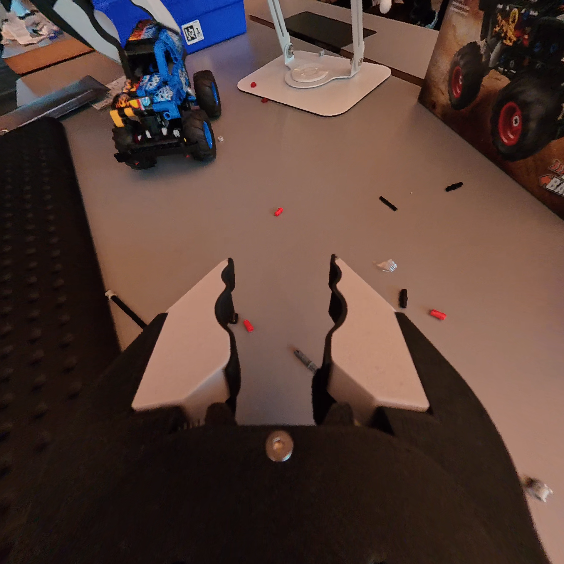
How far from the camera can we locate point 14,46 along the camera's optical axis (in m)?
0.620

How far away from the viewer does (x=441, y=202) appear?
0.796ft

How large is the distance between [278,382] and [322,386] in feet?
0.107

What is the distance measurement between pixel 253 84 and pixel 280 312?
42.5cm

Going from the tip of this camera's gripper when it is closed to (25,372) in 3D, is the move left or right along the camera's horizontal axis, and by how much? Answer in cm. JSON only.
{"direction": "left", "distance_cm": 19.7}

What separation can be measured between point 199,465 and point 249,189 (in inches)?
11.25

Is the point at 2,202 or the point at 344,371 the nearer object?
the point at 344,371

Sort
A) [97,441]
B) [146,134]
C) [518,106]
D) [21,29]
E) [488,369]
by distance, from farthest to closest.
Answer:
[21,29] > [146,134] > [518,106] > [488,369] > [97,441]

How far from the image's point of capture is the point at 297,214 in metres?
0.258

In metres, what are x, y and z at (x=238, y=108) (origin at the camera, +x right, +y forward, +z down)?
(-0.072, 0.391, -0.287)

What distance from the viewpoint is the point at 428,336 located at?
180 mm

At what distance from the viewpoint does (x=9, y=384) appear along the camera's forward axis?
0.588 ft

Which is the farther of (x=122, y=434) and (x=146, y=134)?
(x=146, y=134)

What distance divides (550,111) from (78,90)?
71.3cm

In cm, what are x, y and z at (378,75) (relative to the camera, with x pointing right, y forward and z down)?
(15.5, 37.8, -33.0)

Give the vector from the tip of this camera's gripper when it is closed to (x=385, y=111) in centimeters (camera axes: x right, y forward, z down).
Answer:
(14.6, 18.3, -22.7)

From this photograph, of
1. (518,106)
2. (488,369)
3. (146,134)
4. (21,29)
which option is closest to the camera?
(488,369)

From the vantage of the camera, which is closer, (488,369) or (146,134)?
(488,369)

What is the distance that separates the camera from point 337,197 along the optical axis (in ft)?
0.865

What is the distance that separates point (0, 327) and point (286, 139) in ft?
1.207

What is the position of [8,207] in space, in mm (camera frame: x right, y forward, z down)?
(-338, 293, -92)

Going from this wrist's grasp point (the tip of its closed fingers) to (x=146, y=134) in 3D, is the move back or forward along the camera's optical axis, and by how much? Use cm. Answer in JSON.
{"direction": "forward", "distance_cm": 13.7}

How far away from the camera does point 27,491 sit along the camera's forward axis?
144mm

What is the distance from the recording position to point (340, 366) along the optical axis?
7.1cm

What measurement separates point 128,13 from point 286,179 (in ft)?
1.651

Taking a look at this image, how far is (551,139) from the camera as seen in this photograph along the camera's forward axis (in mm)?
205

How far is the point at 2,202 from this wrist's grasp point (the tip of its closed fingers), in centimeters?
39.3
